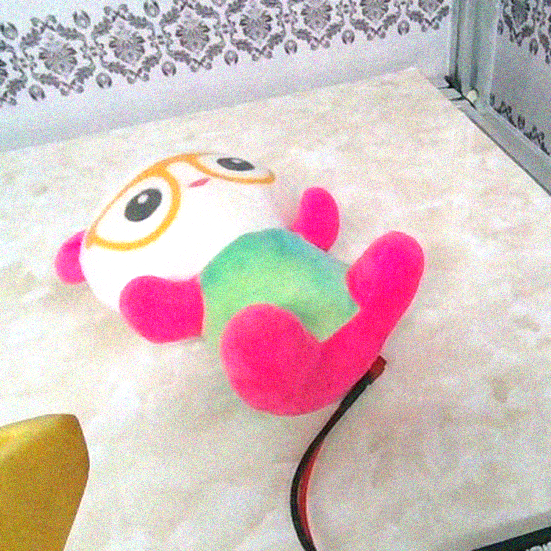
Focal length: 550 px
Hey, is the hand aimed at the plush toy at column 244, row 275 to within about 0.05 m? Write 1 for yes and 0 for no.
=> 0
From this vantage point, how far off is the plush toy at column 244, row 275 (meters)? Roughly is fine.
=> 0.26 m
